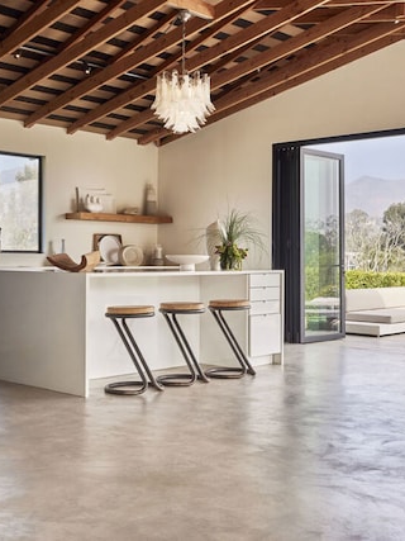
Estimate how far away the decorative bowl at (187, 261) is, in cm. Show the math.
Endpoints: (165, 257), (209, 257)
Real size ≈ 37.2 cm
Size in pixels = 209 - 165 = 44 px
Focal length ≈ 680 px
Distance = focal length * real size / size in pixels = 680 * 37.2 / 44 = 574.9 cm
